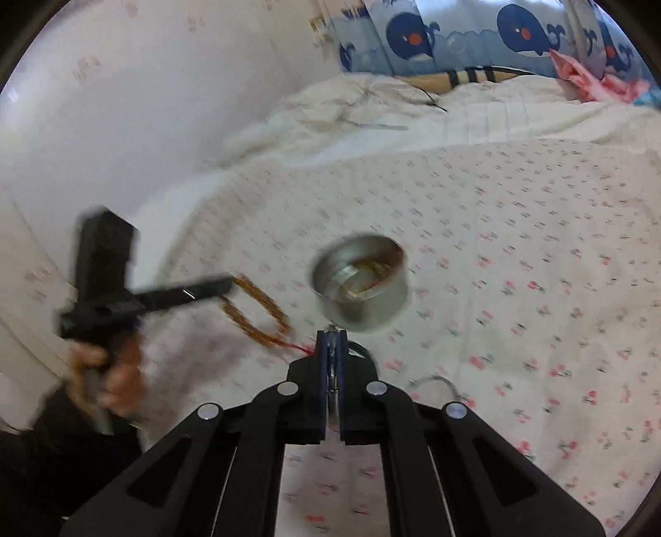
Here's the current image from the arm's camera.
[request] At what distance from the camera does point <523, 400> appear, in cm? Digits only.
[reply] 13.7
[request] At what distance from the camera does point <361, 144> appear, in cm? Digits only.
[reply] 64.8
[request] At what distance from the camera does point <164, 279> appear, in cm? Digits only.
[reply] 40.4
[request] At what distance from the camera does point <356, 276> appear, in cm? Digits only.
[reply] 30.4
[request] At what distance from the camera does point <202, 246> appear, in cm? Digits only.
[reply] 47.5
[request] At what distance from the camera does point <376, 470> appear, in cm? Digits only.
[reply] 14.2
